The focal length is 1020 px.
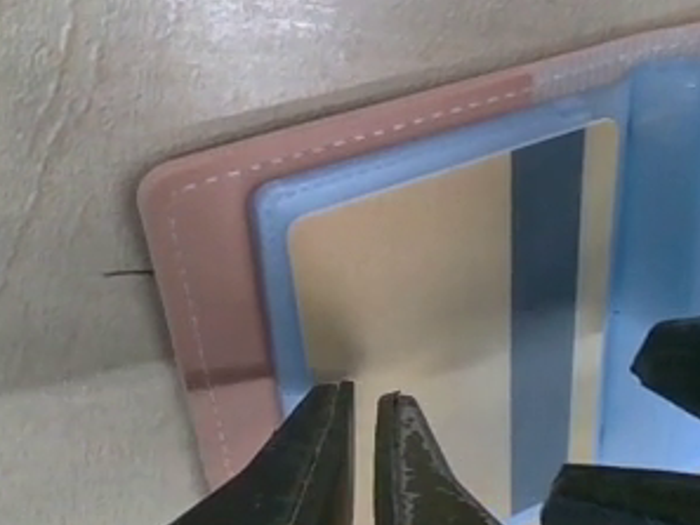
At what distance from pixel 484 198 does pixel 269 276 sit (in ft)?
0.112

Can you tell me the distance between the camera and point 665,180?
0.539 ft

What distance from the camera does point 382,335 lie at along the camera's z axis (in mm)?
160

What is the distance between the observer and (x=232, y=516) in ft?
0.314

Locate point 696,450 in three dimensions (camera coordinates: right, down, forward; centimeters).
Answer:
(7.4, 4.0, 21.1)

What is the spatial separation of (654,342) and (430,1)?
6.9cm

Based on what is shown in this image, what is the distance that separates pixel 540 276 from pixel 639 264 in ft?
0.066

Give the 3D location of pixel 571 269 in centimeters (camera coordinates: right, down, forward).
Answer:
(3.7, 0.1, 16.7)

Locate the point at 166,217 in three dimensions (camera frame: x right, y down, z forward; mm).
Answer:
(-24, -6, 138)

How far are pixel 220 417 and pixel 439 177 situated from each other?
0.051m

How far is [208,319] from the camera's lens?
0.149 meters

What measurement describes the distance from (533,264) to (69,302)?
0.072 meters

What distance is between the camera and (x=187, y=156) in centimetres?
13.7

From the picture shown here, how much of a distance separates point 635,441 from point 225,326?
95mm

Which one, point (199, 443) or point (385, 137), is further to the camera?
point (199, 443)

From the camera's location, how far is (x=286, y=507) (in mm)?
98

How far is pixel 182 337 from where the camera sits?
15.1 cm

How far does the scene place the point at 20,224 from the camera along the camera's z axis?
0.437ft

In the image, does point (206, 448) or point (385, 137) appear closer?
point (385, 137)

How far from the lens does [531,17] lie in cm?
14.5
